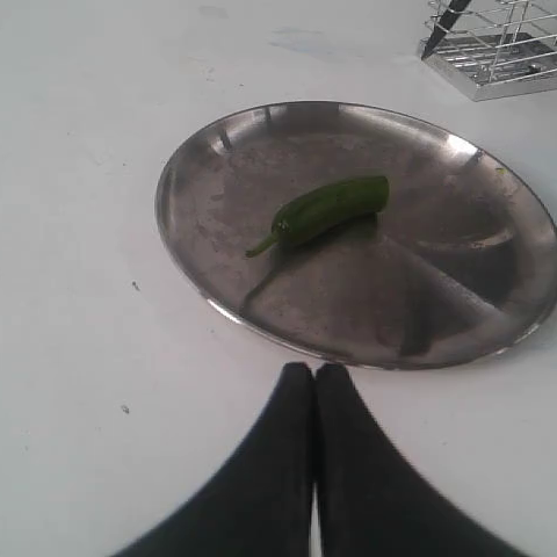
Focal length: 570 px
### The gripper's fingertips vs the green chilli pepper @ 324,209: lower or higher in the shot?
In the shot, the gripper's fingertips appear lower than the green chilli pepper @ 324,209.

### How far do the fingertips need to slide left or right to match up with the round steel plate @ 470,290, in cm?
Probably 9.3 cm to the right.

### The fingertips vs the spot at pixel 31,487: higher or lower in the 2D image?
The fingertips are higher in the 2D image.

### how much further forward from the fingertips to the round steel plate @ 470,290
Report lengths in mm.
About 203 mm.

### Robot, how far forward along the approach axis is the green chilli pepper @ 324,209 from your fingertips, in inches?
The green chilli pepper @ 324,209: 8.9 in.

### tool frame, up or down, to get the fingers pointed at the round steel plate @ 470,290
Go down.

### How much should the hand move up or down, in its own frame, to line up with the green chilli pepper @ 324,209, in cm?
It's 2.3 cm down in the gripper's frame.

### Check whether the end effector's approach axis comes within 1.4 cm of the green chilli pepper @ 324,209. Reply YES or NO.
NO

